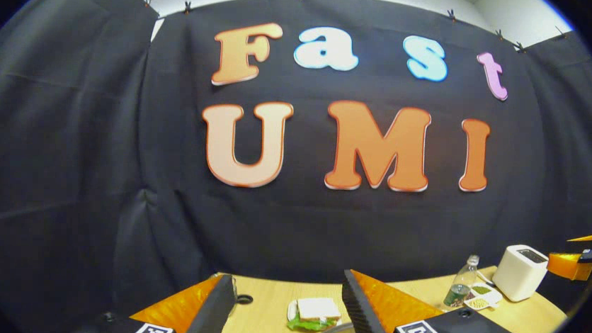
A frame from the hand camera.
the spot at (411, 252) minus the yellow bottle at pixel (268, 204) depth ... Not in view
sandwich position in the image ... (317, 309)
